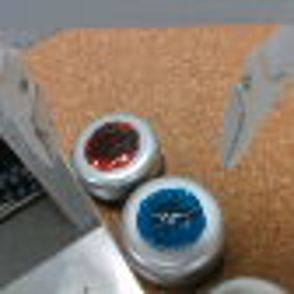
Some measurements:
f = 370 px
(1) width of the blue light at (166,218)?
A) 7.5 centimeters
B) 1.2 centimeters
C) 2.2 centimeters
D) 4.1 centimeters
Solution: D
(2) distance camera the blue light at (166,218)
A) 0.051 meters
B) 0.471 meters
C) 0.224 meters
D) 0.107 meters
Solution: C
